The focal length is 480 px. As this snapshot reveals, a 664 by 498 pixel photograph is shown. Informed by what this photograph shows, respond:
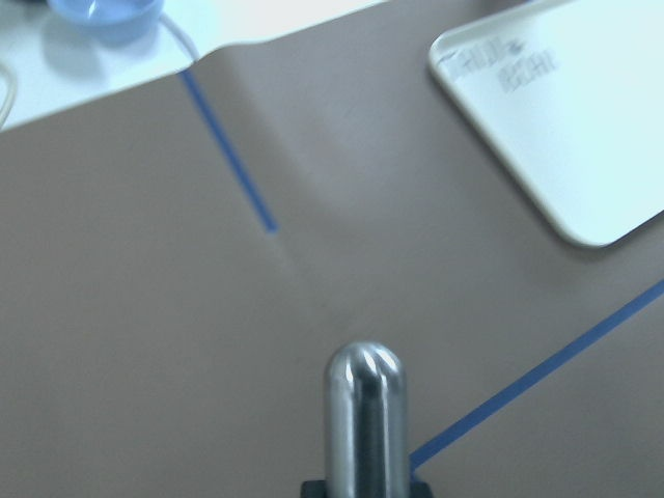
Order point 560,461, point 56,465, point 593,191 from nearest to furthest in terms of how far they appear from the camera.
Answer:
1. point 56,465
2. point 560,461
3. point 593,191

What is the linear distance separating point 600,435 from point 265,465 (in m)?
0.25

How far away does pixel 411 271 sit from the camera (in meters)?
0.40

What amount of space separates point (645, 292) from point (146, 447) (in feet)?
1.37

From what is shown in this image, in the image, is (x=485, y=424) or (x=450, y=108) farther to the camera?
(x=450, y=108)

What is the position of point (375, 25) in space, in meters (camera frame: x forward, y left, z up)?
(0.509, -0.045, 0.239)

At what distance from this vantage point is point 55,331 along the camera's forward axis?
1.139ft

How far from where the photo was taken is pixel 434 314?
0.39m

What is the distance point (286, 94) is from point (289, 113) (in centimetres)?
2.2

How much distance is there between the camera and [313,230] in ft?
1.33

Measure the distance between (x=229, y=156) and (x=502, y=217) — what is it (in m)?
0.25

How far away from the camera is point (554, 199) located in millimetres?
442

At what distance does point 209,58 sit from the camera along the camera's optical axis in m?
0.47

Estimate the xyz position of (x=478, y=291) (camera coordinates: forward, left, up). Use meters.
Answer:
(0.398, -0.121, -0.032)

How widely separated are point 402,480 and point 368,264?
0.28 meters

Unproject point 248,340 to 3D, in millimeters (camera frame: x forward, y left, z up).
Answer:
(361, 63, -66)

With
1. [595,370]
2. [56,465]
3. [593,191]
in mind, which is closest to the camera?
[56,465]

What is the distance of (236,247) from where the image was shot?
0.39 meters

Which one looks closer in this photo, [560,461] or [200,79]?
[560,461]

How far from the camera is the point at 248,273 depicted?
383 millimetres

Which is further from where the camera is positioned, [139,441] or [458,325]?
[458,325]

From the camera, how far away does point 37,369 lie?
33.6 centimetres

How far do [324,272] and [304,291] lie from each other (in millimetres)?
23
